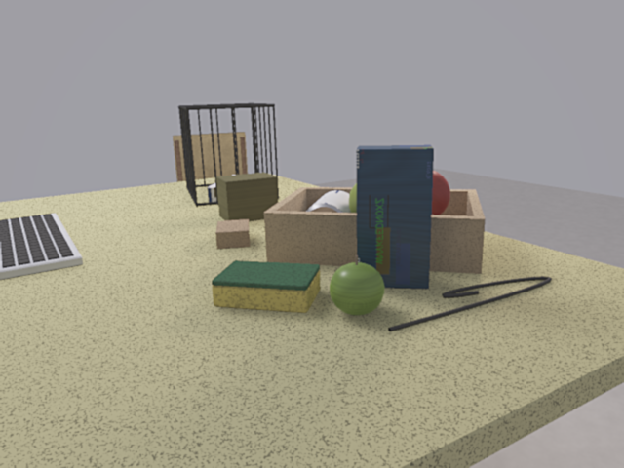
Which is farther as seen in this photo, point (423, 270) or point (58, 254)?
point (58, 254)

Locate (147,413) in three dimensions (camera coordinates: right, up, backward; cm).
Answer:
(-12.8, -14.0, -38.9)

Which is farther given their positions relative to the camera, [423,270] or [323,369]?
[423,270]

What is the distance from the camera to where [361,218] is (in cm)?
60.3

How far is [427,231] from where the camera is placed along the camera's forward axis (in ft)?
1.95

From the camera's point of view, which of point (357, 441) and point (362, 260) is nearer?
point (357, 441)

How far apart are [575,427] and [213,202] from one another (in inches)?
53.59

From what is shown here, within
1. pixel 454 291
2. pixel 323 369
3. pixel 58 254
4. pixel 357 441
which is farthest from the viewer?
pixel 58 254

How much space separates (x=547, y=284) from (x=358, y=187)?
266 millimetres

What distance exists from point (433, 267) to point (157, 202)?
0.74m

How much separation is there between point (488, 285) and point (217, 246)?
0.41 meters

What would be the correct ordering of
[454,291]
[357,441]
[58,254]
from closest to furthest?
[357,441] < [454,291] < [58,254]

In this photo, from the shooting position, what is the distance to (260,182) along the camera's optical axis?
962mm

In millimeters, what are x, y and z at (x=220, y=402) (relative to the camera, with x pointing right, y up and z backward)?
(-73, -135, -401)

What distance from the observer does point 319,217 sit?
695mm

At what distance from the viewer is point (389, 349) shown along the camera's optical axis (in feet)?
1.56

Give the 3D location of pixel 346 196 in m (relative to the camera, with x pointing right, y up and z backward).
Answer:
(0.057, 0.062, -0.823)

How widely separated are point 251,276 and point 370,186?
17.6 centimetres

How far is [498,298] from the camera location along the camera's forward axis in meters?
0.57

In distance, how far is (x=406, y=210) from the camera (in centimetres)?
59.2

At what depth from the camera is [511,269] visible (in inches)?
26.52

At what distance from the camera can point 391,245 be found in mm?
606

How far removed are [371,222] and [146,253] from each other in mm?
389
